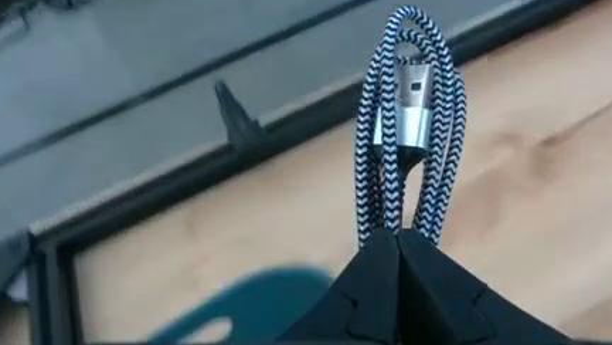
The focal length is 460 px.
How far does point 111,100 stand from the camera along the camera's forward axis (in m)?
1.98

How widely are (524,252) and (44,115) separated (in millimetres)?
2165

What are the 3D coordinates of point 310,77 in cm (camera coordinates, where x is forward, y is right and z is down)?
(175.2, 2.5, -36.0)

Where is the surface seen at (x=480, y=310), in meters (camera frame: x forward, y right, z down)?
(0.065, 0.026, 0.020)

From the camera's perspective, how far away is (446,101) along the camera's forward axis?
0.404ft

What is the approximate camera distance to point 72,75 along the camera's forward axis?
215.9 cm

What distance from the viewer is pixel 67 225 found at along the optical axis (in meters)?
0.34

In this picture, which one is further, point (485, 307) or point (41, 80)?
point (41, 80)

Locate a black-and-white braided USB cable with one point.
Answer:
[411,112]

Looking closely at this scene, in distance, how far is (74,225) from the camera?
13.41 inches

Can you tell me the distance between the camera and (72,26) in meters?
2.44

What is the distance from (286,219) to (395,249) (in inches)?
8.94

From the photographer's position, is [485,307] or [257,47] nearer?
[485,307]

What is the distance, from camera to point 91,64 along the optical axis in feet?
7.15

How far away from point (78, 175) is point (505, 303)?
1915 millimetres

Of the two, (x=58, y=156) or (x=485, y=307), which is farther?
(x=58, y=156)

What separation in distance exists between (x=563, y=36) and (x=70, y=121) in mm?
1980

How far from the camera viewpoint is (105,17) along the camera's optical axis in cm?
242.0
